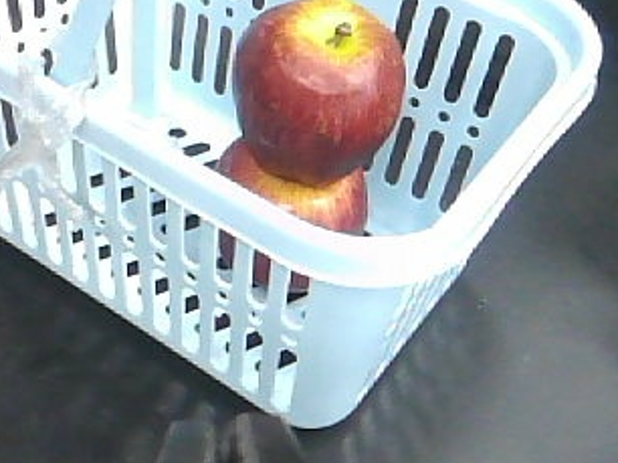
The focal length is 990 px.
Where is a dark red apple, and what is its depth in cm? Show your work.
Pixel: (318, 77)
Opposite edges: (236, 109), (405, 67)
Apparent size = sqrt((405 - 236)^2 + (109 - 67)^2) = 174 px
Physical size: about 7.2 cm
Distance from the camera = focal length * physical size / apparent size = 990 * 7.2 / 174 = 41.0 cm
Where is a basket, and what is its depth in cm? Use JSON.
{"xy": [31, 5], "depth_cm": 48.6}
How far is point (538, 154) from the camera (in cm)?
36.1
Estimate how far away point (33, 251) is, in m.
0.477
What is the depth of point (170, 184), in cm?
34.5
